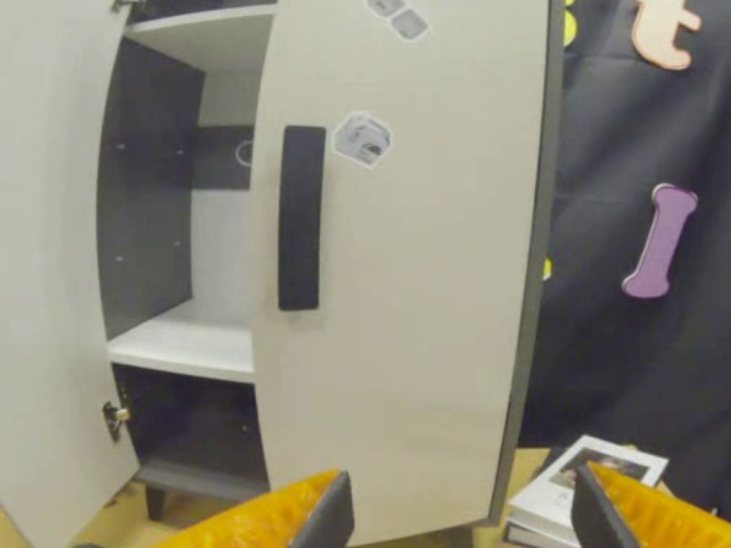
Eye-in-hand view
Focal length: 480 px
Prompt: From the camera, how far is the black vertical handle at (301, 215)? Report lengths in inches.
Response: 14.4 in

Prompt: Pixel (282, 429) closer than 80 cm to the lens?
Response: Yes

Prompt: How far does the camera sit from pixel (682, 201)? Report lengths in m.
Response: 0.858 m

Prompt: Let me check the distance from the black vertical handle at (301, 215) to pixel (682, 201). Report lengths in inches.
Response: 35.9 in

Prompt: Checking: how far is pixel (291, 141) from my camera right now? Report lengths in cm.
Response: 35.5 cm

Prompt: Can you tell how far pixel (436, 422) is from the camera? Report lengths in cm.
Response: 44.8 cm

